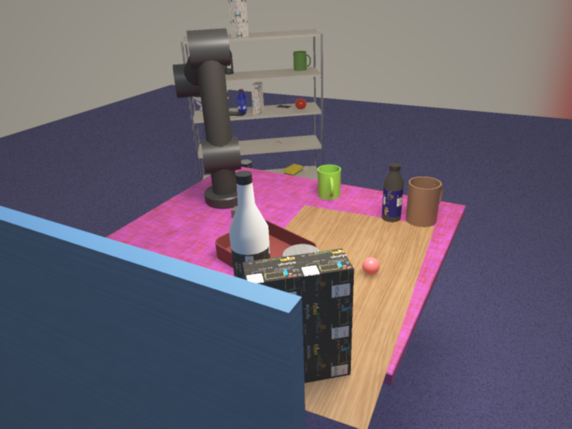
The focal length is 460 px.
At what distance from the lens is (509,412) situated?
161.0 cm

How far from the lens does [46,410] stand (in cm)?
65.0

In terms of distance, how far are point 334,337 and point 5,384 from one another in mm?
506

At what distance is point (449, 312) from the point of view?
208.8cm

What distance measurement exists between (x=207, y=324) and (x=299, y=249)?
56.0cm

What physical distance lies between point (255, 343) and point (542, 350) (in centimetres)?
189.5

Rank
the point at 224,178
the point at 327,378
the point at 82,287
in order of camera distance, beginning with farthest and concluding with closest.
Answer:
1. the point at 224,178
2. the point at 327,378
3. the point at 82,287

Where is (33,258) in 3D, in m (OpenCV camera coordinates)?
(-0.259, 0.045, 0.472)

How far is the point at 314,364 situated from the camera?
77.0cm

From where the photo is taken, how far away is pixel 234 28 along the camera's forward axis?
249.3cm

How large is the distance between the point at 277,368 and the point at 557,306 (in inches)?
84.98

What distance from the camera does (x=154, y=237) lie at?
49.43 inches

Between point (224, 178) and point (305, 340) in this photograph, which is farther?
point (224, 178)

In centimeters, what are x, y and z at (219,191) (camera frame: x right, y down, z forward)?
(-20.2, -6.8, 139.1)

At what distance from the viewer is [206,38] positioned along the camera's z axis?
1226 mm

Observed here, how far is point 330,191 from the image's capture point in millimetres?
1365

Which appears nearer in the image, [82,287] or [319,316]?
[82,287]

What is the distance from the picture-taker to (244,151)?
110.41 inches

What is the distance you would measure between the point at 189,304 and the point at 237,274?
0.538 meters

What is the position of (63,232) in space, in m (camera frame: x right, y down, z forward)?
(-0.213, 0.017, 0.442)

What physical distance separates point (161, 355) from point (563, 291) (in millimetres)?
2282

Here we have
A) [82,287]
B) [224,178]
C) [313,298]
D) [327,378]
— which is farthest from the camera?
[224,178]
